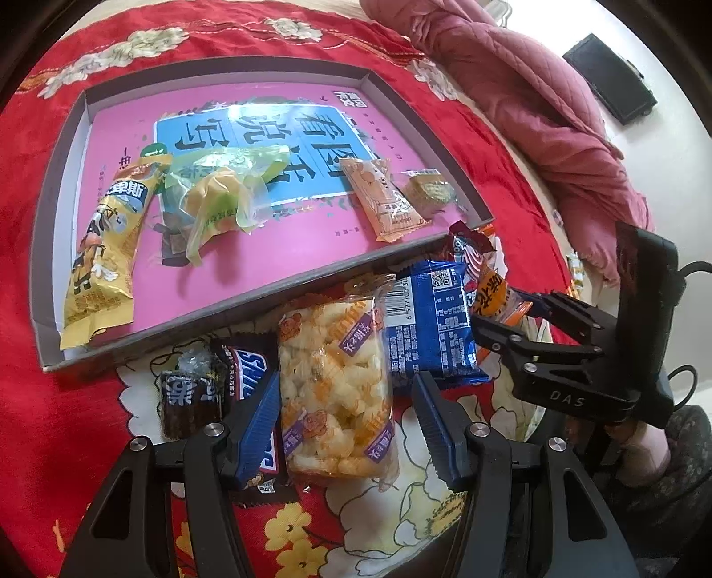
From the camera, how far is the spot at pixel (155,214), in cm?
around 11.8 centimetres

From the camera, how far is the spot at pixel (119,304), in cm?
around 7.1 centimetres

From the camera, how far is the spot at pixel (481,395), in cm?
around 17.1 centimetres

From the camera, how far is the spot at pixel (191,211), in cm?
around 10.7 centimetres

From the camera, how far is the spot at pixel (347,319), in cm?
around 11.2 centimetres

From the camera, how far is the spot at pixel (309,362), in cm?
around 11.0 centimetres

